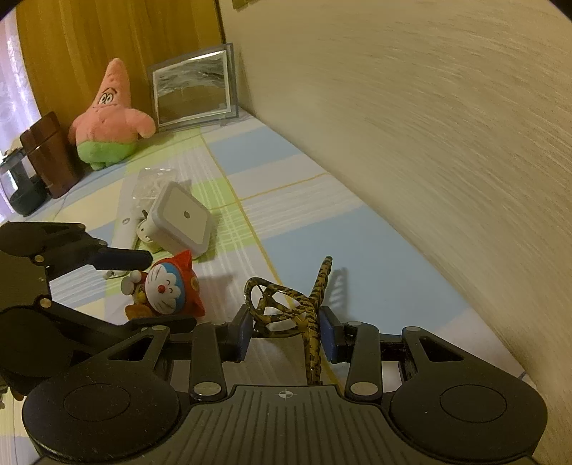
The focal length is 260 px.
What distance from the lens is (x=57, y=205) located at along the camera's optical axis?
16.67 inches

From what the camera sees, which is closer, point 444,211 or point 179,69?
point 444,211

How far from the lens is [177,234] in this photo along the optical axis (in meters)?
0.218

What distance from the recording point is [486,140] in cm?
11.6

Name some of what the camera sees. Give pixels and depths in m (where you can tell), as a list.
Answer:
- wall (429, 143): 0.163 m
- pink starfish plush (107, 114): 0.409 m
- brown box (50, 154)

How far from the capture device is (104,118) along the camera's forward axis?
1.334 feet

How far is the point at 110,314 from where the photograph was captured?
21.4 centimetres

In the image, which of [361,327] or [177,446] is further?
[361,327]

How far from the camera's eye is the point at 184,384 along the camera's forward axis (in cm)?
15.3

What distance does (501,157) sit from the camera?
0.360 feet

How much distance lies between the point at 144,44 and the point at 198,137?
0.300 metres

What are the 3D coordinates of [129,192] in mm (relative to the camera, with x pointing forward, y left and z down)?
(376, 250, -89)

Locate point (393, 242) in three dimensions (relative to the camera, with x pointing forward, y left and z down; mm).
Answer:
(231, -99, -5)

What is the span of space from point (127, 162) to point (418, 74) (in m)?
0.538

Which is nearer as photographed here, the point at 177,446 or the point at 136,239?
the point at 177,446

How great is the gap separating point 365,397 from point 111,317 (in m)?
0.245

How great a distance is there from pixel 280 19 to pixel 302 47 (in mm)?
68

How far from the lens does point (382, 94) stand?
0.183 meters
